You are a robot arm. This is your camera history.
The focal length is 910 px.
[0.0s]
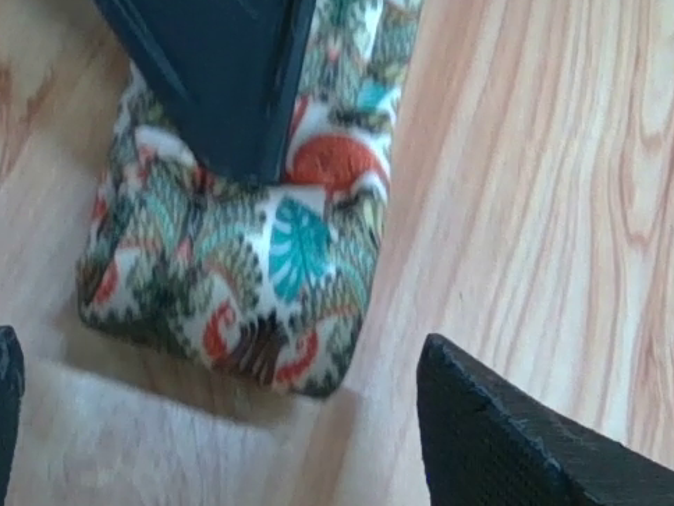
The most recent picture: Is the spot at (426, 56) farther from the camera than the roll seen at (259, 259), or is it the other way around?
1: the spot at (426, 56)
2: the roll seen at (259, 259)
1
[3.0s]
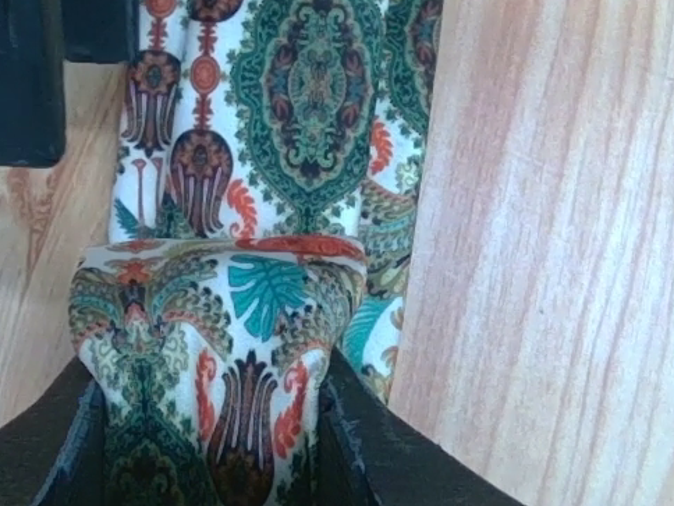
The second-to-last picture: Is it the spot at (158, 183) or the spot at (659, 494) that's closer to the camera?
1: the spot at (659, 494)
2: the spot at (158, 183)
1
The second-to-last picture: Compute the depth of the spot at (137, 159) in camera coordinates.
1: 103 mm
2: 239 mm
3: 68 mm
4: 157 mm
4
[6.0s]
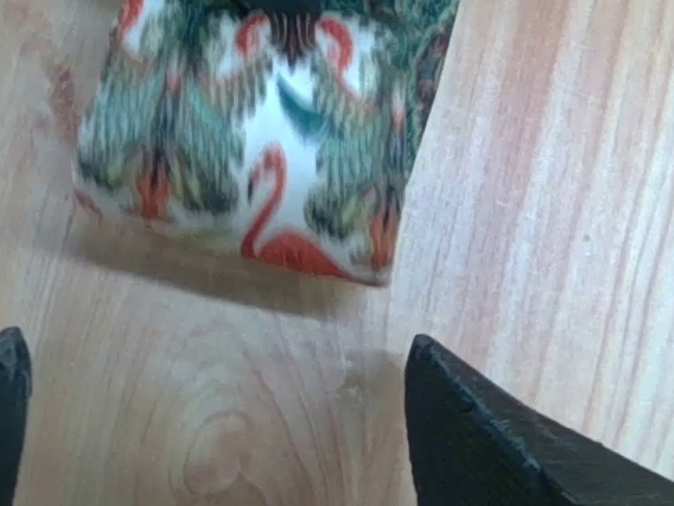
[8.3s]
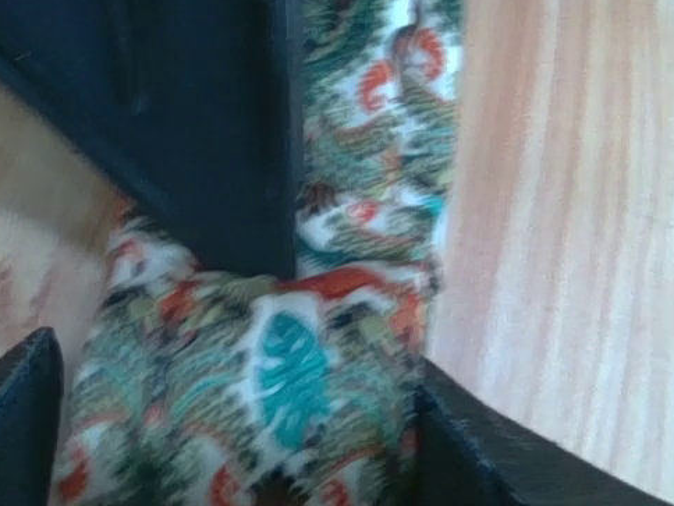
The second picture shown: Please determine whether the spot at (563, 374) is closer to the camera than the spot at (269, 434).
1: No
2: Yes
1
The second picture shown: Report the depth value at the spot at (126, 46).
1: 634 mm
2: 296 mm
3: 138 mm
3
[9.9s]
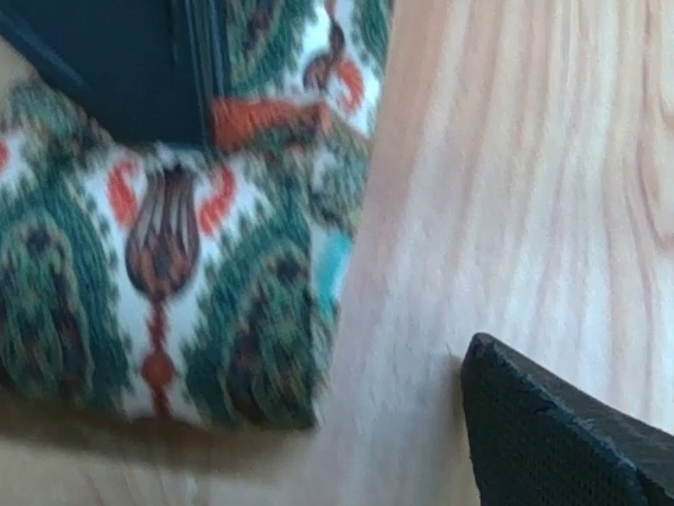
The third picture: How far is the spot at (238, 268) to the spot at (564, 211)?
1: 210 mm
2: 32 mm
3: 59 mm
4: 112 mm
3
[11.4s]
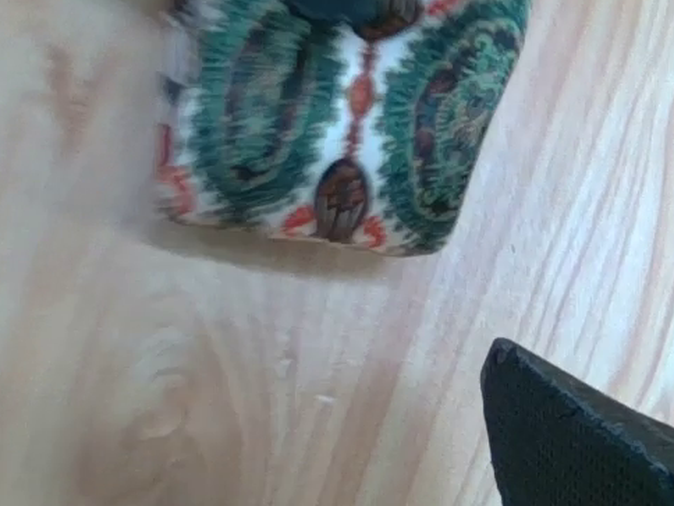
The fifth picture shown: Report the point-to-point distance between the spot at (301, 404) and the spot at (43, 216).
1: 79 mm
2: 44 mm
2
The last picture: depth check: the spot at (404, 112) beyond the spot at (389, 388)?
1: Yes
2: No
2
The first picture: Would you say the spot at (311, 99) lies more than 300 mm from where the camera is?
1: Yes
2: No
2
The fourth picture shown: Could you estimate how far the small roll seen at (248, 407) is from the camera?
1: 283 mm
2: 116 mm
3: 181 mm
2
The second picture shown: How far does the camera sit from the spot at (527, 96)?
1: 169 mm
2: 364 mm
1
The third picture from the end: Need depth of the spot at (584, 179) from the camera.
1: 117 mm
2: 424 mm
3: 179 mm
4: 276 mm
3
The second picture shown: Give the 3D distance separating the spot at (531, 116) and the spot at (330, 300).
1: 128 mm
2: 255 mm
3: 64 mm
3
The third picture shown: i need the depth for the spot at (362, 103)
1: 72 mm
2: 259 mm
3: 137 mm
3
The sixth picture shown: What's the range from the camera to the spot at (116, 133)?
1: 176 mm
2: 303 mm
1
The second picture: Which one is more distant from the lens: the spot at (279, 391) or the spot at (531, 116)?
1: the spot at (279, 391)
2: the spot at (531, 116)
2
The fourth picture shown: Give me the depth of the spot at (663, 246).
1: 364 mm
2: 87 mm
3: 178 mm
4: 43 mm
3
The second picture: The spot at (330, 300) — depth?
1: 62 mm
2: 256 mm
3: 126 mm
3
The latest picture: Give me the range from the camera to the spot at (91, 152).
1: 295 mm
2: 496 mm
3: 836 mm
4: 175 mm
4
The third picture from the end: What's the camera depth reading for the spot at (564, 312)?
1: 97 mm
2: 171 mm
2
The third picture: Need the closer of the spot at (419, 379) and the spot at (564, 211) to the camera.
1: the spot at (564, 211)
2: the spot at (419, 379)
2
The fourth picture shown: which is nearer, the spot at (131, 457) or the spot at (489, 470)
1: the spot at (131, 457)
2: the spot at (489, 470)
2
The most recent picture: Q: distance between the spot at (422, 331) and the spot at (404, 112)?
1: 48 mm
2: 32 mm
1
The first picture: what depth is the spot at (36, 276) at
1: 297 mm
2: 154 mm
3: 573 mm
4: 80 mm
2
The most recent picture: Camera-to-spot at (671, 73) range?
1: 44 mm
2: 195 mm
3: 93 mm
2
